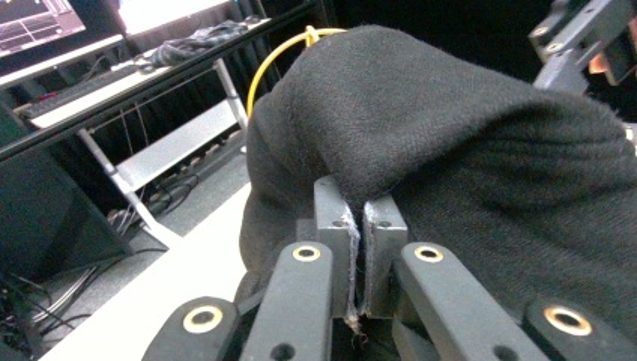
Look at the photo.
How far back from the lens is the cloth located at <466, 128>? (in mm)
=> 88 millimetres
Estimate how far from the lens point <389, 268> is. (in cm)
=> 8 centimetres
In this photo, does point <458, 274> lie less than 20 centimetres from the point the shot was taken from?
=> yes
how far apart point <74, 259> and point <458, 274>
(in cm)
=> 171 centimetres
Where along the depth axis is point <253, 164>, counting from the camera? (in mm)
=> 171 millimetres
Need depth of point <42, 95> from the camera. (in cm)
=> 124 centimetres
